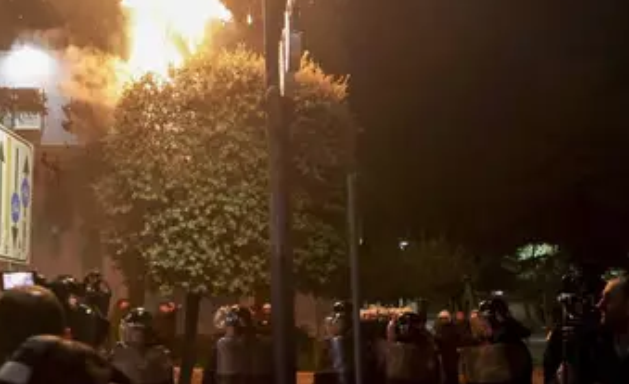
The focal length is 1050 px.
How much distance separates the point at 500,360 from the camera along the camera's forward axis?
937cm

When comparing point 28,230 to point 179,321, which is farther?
point 179,321

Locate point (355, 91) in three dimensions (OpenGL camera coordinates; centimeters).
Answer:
(122, 304, -3209)

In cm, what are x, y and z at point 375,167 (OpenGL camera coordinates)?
(204, 82, -3579)

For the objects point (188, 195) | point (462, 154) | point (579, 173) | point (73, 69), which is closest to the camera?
point (188, 195)

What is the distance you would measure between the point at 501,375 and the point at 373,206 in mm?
26212

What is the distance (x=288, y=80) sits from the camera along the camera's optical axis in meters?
9.01

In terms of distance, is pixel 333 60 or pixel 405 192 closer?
pixel 333 60

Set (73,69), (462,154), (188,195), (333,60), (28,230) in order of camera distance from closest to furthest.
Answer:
(28,230), (188,195), (333,60), (73,69), (462,154)

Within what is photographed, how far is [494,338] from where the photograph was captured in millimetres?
9458

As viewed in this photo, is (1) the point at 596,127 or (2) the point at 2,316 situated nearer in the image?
(2) the point at 2,316

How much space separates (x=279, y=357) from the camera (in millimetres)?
8321

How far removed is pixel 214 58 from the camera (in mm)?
21090

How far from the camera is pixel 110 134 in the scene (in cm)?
2122

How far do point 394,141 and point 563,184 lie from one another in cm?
1063

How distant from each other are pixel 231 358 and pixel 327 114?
13140 mm

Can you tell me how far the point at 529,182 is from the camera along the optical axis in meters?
41.2

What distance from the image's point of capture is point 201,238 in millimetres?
20410

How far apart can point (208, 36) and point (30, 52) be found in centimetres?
1502

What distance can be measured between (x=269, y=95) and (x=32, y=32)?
28099 millimetres

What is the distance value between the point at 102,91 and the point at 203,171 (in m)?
6.15

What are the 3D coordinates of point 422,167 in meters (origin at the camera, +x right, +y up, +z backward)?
(3.67, 0.84, -36.77)

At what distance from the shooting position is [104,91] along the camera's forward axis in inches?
995
